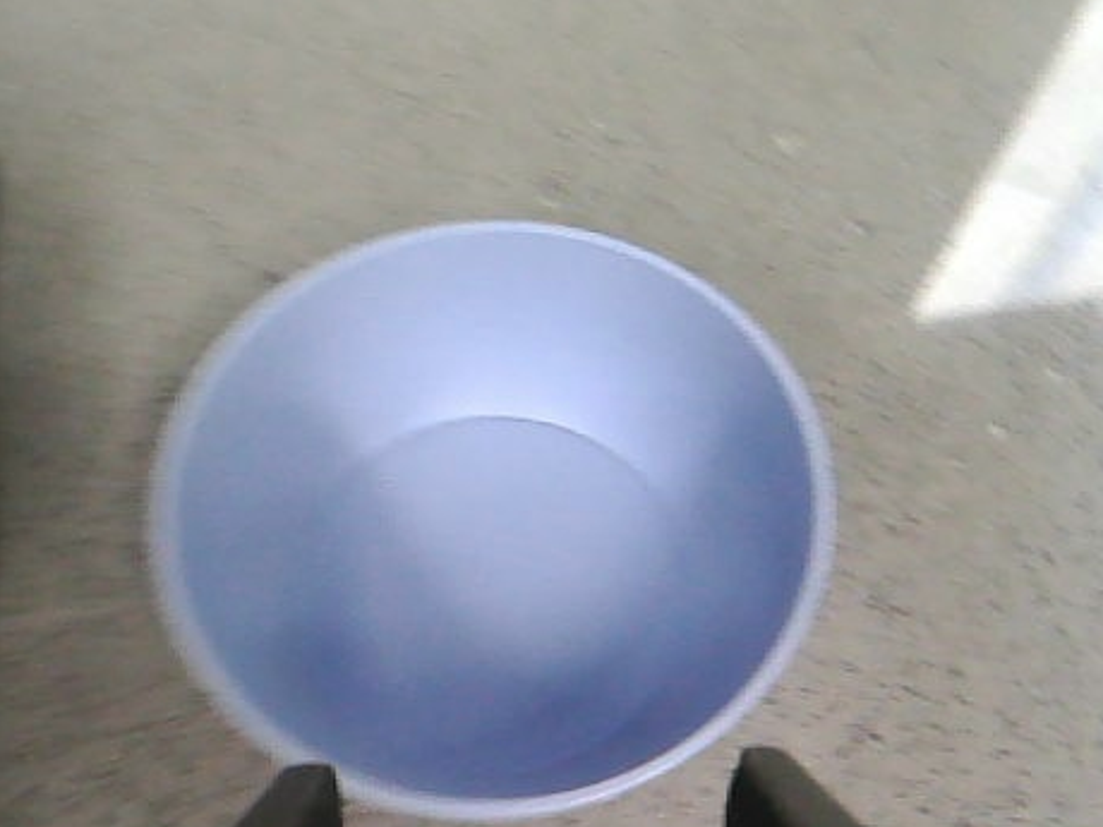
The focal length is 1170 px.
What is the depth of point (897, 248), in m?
0.397
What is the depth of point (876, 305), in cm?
38.4
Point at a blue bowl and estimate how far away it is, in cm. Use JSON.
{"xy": [492, 514], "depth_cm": 32.7}
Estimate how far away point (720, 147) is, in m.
0.416
